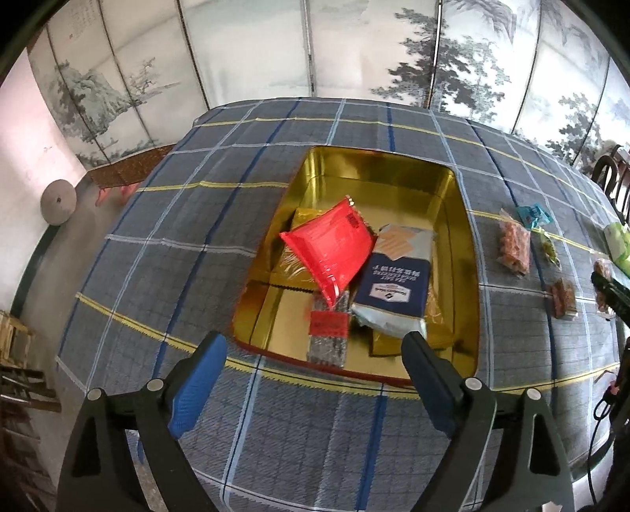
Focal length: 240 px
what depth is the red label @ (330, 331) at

16 centimetres

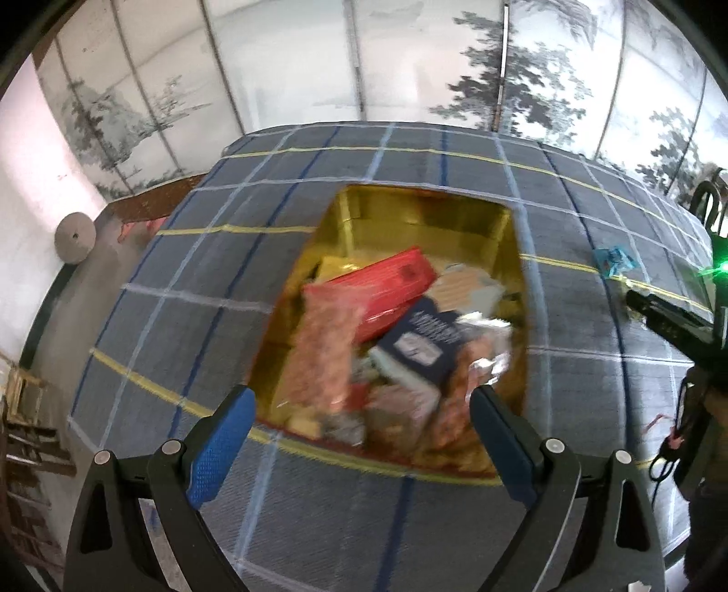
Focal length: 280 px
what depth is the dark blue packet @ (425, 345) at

18 centimetres

